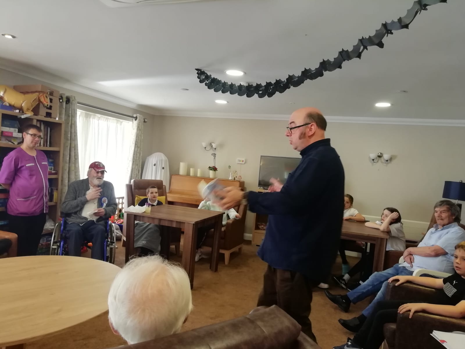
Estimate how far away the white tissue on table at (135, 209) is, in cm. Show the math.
Endpoints: (124, 208), (145, 210)
True size ≈ 22.6 cm
Apparent size = √((145 - 124)² + (210 - 208)²) = 21 px
Focal length ≈ 310 px
Depth = focal length × true size / apparent size = 310 × 22.6 / 21 = 333.6 cm
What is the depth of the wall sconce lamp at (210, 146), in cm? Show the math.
Endpoints: (202, 145), (216, 146)
True size ≈ 27.4 cm
Apparent size = √((216 - 202)² + (146 - 145)²) = 14 px
Depth = focal length × true size / apparent size = 310 × 27.4 / 14 = 606.7 cm
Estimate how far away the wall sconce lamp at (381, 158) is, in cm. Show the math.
Endpoints: (368, 157), (391, 158)
True size ≈ 36.4 cm
Apparent size = √((391 - 368)² + (158 - 157)²) = 23 px
Depth = focal length × true size / apparent size = 310 × 36.4 / 23 = 490.6 cm
